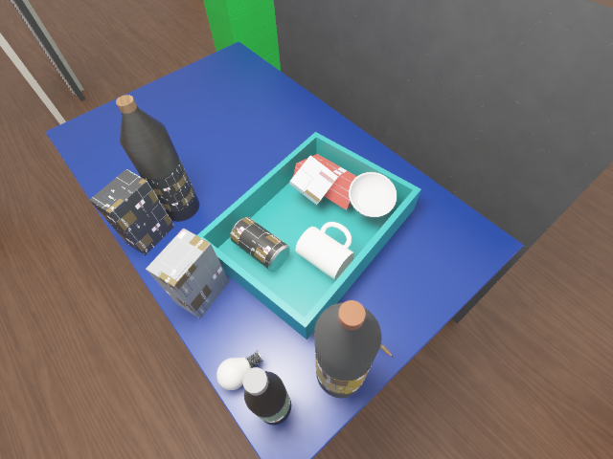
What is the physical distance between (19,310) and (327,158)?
1.65m

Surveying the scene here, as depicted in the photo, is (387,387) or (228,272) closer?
(228,272)

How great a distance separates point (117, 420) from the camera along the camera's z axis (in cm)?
141.1

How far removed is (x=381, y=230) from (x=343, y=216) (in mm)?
134

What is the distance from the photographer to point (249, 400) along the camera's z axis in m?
0.51

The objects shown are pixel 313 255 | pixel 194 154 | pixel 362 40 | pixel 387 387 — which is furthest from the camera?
pixel 387 387

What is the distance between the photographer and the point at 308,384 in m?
0.67

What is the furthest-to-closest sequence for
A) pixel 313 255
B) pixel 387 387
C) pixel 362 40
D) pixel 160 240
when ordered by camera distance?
pixel 387 387 > pixel 362 40 > pixel 160 240 > pixel 313 255

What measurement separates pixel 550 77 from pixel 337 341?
27.52 inches

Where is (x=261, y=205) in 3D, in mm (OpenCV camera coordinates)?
(-109, -58, 873)

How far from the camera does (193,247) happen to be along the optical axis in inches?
25.32

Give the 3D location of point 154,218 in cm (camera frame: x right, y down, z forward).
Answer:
(-33.0, -2.4, 79.5)

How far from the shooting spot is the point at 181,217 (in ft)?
2.83

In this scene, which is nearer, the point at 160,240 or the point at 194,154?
the point at 160,240

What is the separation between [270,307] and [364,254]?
0.21m

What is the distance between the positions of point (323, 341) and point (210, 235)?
408 millimetres

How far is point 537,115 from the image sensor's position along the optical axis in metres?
0.80

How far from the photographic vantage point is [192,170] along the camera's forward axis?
96.1 centimetres

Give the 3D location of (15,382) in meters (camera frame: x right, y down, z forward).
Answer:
(-1.194, 0.627, 1.501)

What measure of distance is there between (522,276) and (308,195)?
1.35 m

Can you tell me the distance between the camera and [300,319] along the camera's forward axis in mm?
654

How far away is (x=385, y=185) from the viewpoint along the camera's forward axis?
0.81 meters
